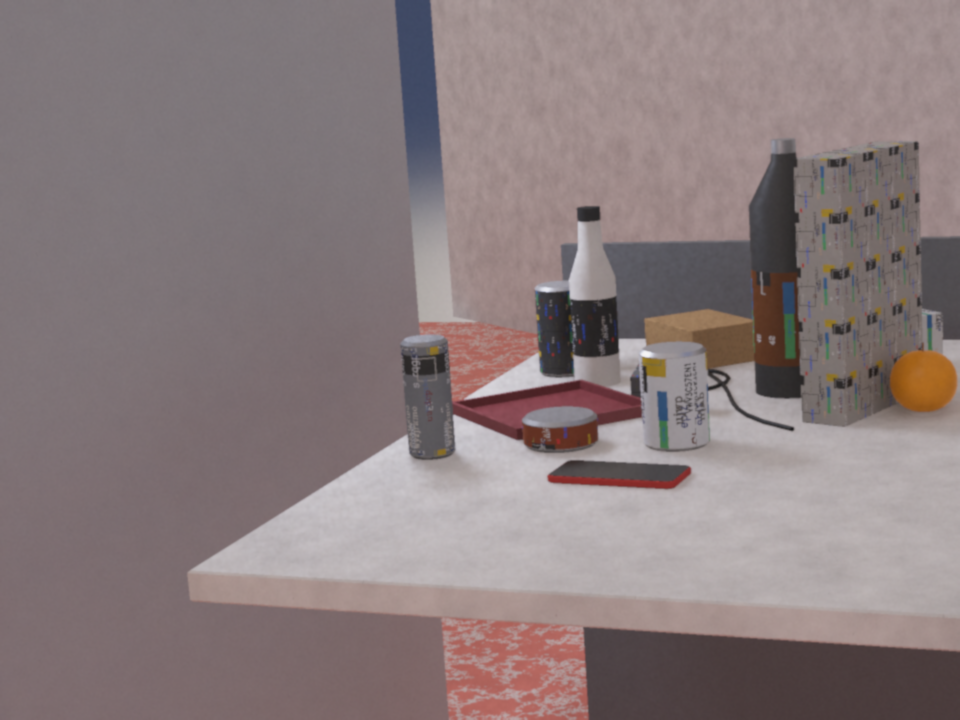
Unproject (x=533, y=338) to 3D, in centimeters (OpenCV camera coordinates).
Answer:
(20.3, -8.2, 663.8)

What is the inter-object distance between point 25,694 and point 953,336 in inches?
54.24

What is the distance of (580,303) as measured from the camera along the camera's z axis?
2244mm

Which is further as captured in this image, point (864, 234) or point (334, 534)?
point (864, 234)

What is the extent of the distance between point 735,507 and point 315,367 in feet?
2.747

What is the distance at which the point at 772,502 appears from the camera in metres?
1.697

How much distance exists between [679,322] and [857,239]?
452 millimetres

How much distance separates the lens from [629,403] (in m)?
2.135

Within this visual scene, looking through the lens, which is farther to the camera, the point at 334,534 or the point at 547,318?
the point at 547,318

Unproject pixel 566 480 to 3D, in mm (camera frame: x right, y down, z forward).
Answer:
(90, 125, 1811)

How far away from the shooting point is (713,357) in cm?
232.6

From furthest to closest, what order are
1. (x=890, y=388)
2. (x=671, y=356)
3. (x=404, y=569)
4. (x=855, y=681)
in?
1. (x=855, y=681)
2. (x=890, y=388)
3. (x=671, y=356)
4. (x=404, y=569)

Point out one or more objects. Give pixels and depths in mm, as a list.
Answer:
- can (554, 329): 2319 mm
- bottle (594, 305): 2238 mm

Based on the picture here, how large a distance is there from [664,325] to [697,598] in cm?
96.6

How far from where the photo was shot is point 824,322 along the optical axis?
1.959 m

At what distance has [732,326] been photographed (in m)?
2.331

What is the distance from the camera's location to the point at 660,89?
19.162ft

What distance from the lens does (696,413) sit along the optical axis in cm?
190.4
